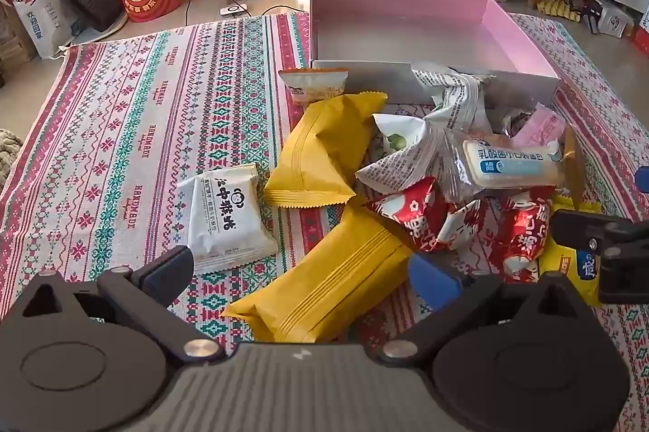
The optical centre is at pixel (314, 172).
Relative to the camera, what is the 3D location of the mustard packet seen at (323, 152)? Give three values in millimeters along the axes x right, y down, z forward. (14, -13, 211)
